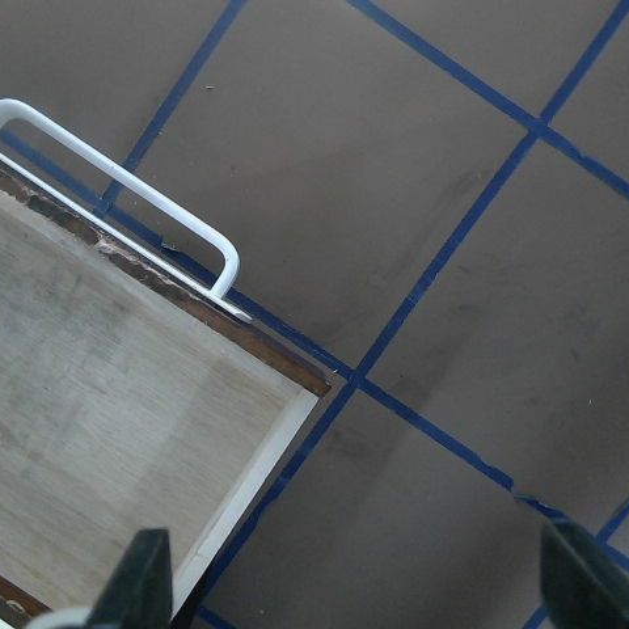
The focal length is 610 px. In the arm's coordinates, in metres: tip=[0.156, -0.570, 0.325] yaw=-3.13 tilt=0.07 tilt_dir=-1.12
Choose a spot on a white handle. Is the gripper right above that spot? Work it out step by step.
White handle: pixel (5, 110)
Where the gripper would land: (338, 374)
Offset right in the image: about -0.180 m
Offset up in the image: about 0.168 m
Image right, in the arm's axes = (cos(yaw), sin(yaw)) = (cos(-3.13), sin(-3.13)) = (-1.000, -0.012)
Image up, in the arm's axes = (-sin(yaw), cos(yaw)) = (0.012, -1.000)
Move = offset right * image right + offset up * image up = -0.180 * (-1.000, -0.012) + 0.168 * (0.012, -1.000) = (0.182, -0.166) m
Goal = tip + move = (0.156, -0.570) + (0.182, -0.166) = (0.338, -0.736) m
Distance to move = sqrt(0.182^2 + (-0.166)^2) = 0.246 m
Lined up (within 0.02 m)? 0.246 >= 0.02, so no
